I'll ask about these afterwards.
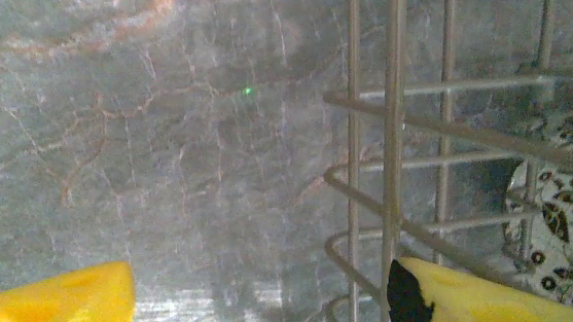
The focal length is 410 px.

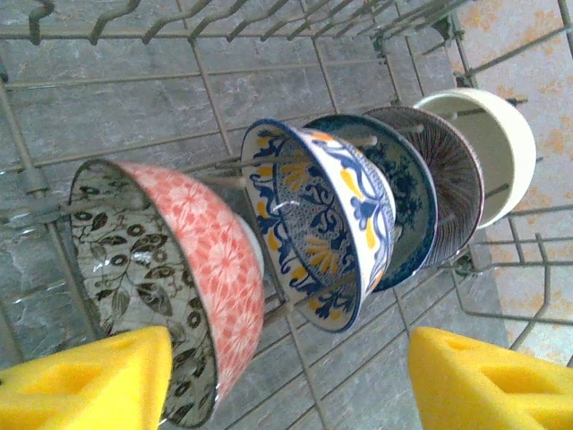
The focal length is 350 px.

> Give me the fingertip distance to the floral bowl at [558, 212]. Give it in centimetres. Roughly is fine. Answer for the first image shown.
Approximately 21 centimeters.
